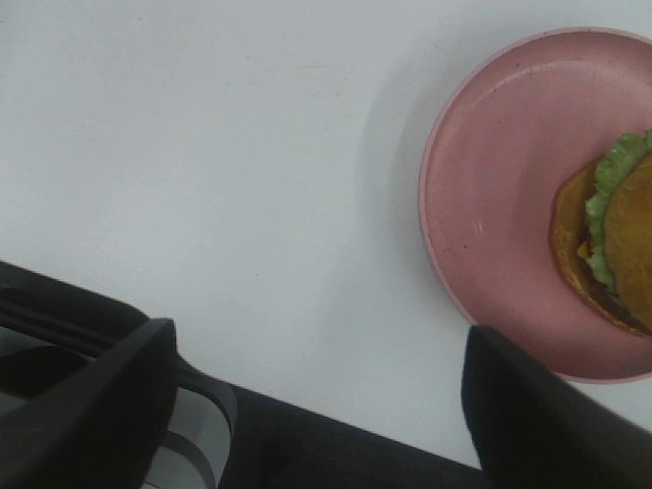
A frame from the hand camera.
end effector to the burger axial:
0.140 m
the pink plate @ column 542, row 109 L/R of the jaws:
right
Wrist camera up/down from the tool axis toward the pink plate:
up
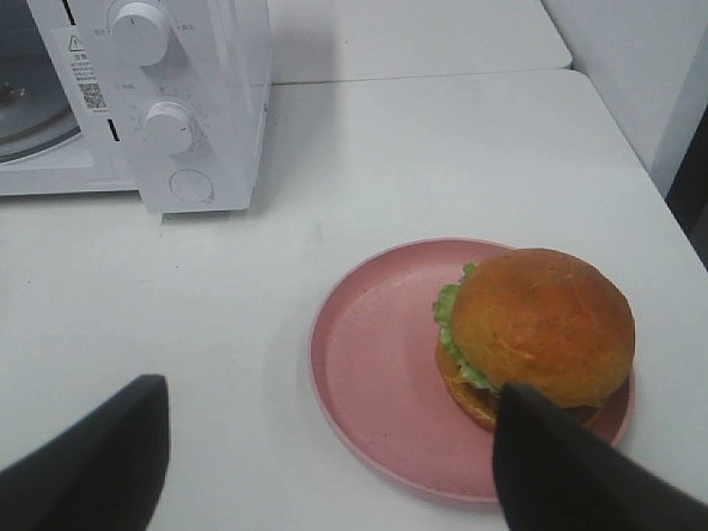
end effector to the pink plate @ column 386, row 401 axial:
0.236 m
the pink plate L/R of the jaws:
right
